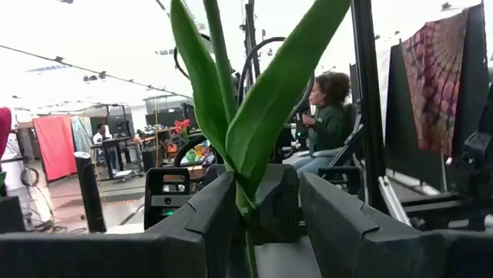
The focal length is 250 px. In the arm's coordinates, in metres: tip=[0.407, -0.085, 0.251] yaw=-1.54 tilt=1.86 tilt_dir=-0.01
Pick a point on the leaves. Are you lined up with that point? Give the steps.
Leaves: at (248, 116)
Going straight down, the gripper lands at: (271, 184)
Offset right in the image: about -0.006 m
Offset up in the image: about -0.006 m (measured in the arm's xy plane; from this camera angle, the point appears above the landing spot)
Image right, in the arm's axes = (cos(yaw), sin(yaw)) = (cos(-1.54), sin(-1.54)) = (0.031, -1.000)
Image up, in the arm's axes = (-sin(yaw), cos(yaw)) = (1.000, 0.031)
Move = offset right * image right + offset up * image up = -0.006 * (0.031, -1.000) + (-0.006) * (1.000, 0.031) = (-0.006, 0.006) m
New position = tip + move = (0.407, -0.085) + (-0.006, 0.006) = (0.401, -0.079) m
Distance to move = sqrt((-0.006)^2 + 0.006^2) = 0.008 m
Lined up (within 0.02 m)? 0.008 < 0.02, so yes
